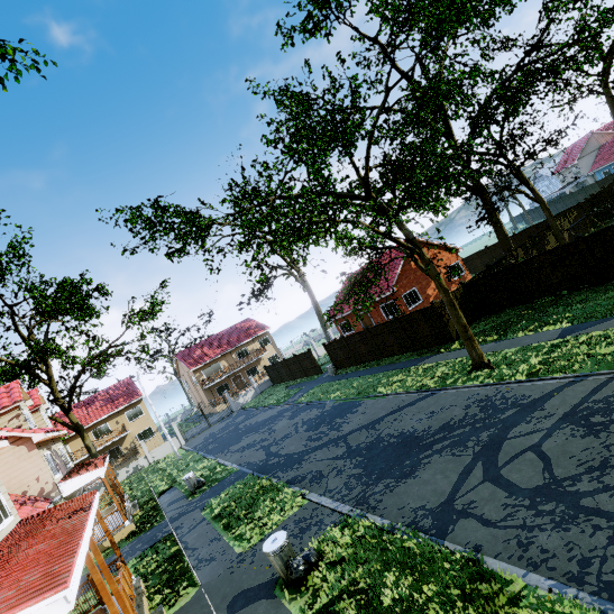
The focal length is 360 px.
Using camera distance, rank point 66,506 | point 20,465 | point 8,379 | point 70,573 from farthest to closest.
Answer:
point 8,379 > point 20,465 > point 66,506 > point 70,573

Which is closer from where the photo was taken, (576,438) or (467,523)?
(467,523)

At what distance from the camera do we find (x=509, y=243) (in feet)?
103

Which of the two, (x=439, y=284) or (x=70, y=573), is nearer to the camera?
(x=70, y=573)

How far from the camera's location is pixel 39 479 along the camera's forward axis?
16076mm

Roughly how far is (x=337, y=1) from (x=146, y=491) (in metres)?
32.1

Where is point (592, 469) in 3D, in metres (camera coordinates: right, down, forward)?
(5.59, 3.22, 7.36)

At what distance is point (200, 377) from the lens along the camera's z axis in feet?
159

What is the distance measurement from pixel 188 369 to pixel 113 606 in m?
44.9

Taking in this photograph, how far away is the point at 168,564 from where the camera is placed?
1214 cm

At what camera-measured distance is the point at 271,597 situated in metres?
8.10

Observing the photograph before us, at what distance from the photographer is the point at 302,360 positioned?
34660 mm

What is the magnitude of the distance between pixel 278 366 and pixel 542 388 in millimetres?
30085

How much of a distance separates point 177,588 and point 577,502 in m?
10.6

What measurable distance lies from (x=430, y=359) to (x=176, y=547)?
48.0 feet

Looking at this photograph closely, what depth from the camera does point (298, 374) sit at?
36.6m

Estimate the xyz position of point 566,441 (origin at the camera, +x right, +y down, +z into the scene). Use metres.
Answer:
(5.88, 3.09, 8.49)

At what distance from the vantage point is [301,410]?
79.9 feet

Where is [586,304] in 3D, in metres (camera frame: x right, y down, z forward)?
(11.54, -0.06, 15.57)

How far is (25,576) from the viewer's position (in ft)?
18.2

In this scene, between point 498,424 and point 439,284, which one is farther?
point 439,284

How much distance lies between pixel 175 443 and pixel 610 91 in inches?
1942

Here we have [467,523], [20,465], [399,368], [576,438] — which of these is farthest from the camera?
[399,368]
